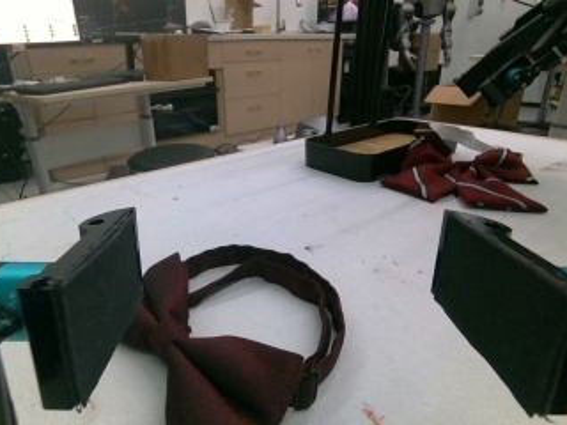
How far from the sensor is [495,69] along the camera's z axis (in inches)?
15.07

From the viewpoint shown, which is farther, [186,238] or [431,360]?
[186,238]

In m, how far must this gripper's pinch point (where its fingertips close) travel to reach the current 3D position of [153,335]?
0.091

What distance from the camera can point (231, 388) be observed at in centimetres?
14.1

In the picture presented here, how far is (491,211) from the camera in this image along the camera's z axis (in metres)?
0.341

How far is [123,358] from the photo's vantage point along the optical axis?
177mm

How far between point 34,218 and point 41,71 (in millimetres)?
2228

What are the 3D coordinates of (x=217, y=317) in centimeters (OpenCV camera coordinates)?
(-3.6, 5.7, 20.5)

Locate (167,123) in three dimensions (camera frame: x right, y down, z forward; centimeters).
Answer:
(-83.8, -64.4, 270.6)

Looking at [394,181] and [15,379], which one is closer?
[15,379]

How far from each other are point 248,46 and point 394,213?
2.800 meters

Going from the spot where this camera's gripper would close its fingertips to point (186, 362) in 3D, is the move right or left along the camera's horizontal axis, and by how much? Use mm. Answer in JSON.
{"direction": "left", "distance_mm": 38}

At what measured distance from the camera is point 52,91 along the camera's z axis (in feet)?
4.093

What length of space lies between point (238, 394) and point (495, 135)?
59.8cm

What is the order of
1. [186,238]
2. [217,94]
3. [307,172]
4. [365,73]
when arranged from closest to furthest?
[186,238] → [307,172] → [365,73] → [217,94]

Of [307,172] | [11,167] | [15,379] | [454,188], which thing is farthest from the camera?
[11,167]

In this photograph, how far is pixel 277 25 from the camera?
10.384 ft

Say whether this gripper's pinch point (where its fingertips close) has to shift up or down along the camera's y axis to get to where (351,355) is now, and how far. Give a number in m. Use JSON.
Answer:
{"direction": "down", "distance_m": 0.060}

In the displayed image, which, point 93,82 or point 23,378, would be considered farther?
point 93,82

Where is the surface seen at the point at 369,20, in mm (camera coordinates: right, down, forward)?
(288, -651, 1327)

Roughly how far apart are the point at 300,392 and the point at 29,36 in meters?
1.738

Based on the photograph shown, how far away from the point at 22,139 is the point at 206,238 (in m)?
2.466

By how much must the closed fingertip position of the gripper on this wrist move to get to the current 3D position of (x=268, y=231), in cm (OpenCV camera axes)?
(-1.2, 0.7, 18.9)

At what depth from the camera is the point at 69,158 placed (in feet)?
5.700

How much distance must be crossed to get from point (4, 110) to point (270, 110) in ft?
6.117

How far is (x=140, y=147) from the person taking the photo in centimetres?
202.5

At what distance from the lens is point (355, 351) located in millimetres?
186
